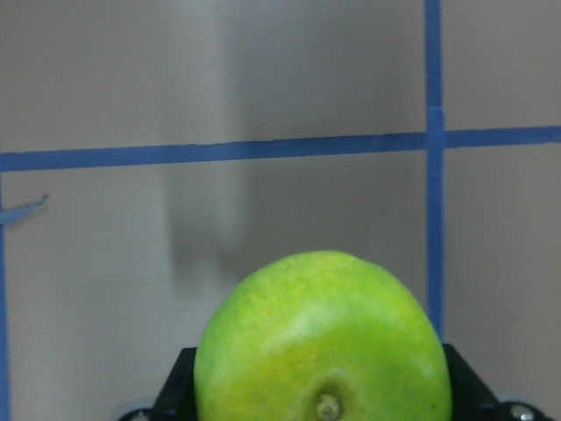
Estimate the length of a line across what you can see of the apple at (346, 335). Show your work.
Real size: about 7.8 cm
Endpoints: (202, 335), (436, 335)
Size in pixels = 436 - 202 = 234 px
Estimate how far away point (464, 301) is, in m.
0.234
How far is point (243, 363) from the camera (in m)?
0.123
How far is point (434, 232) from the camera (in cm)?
23.2
